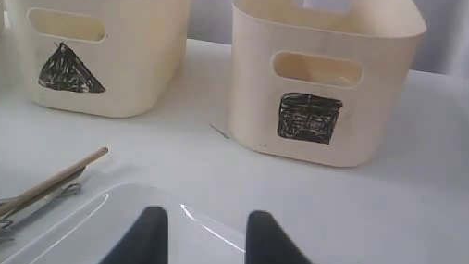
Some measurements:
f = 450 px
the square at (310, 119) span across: 0.05 m
